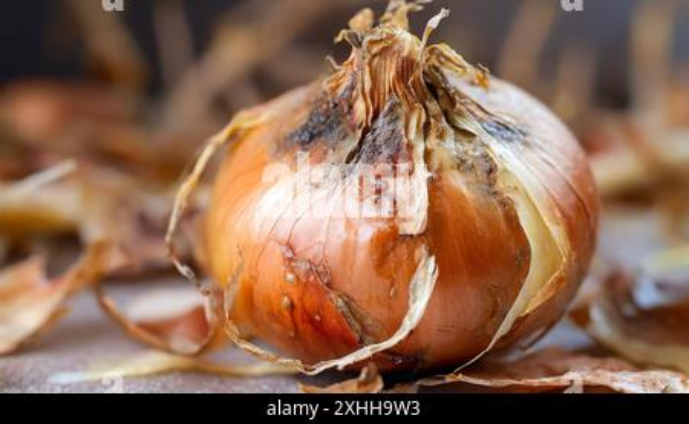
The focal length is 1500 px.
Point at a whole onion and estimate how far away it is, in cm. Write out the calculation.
Pixel: (397, 210)
Edge pixels: (170, 228), (593, 189)
Apparent span = sqrt((593 - 170)^2 + (228 - 189)^2) = 425 px
Real span: about 8.4 cm
Depth = focal length * real span / apparent span = 1500 * 8.4 / 425 = 29.6 cm
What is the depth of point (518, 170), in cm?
29.9
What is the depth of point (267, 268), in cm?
30.0
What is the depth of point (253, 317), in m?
0.309
